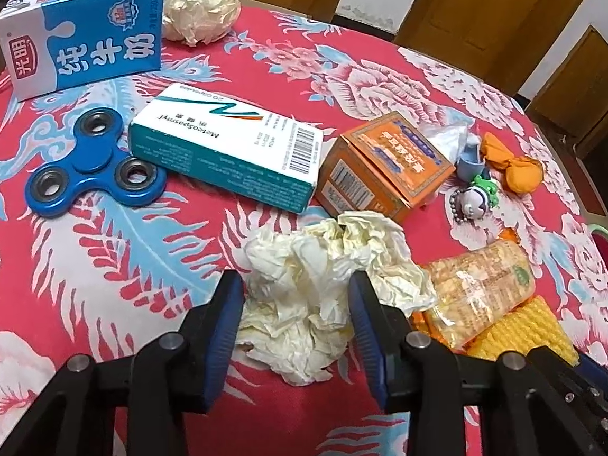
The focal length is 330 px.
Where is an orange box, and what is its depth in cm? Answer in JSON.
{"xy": [384, 167], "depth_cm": 13.1}
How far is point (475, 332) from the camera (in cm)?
12.7
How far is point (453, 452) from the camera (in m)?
0.041
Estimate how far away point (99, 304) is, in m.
0.107
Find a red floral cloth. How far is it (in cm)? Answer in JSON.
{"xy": [322, 439], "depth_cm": 10.1}
